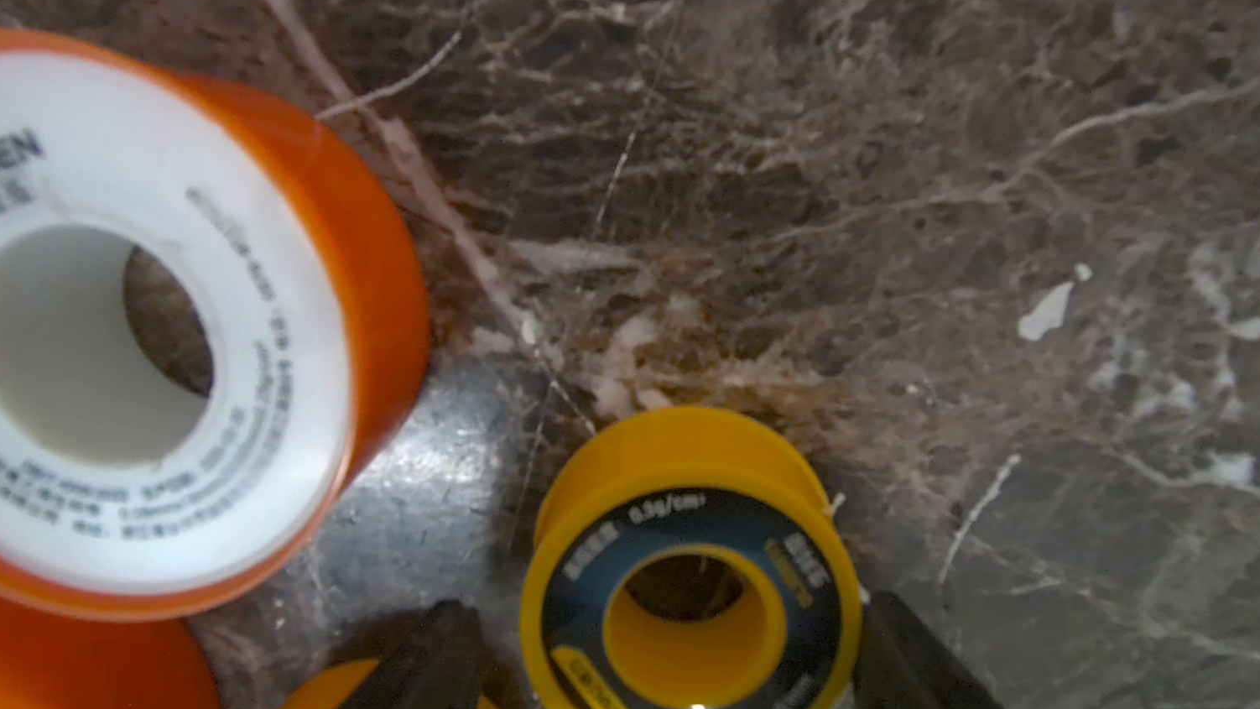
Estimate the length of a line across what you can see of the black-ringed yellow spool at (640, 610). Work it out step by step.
Real span: about 5.2 cm
Edge pixels: (524, 652), (840, 540)
Apparent span = sqrt((840 - 524)^2 + (652 - 540)^2) = 335 px
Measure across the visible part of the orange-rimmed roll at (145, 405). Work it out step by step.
Real span: about 7.0 cm
Edge pixels: (145, 65), (145, 618)
Apparent span = 618 - 65 = 553 px
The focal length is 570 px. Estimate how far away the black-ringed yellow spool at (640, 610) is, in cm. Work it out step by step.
Distance = focal length * real span / apparent span = 570 * 5.2 / 335 = 8.8 cm
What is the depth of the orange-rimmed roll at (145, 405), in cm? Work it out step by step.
Distance = focal length * real span / apparent span = 570 * 7.0 / 553 = 7.2 cm
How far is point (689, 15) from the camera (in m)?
0.088
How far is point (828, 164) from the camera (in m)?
0.093
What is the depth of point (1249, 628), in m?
0.113
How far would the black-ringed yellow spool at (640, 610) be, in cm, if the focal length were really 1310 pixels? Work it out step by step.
Distance = focal length * real span / apparent span = 1310 * 5.2 / 335 = 20.3 cm
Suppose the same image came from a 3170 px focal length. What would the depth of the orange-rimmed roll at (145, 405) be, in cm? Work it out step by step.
Distance = focal length * real span / apparent span = 3170 * 7.0 / 553 = 40.1 cm
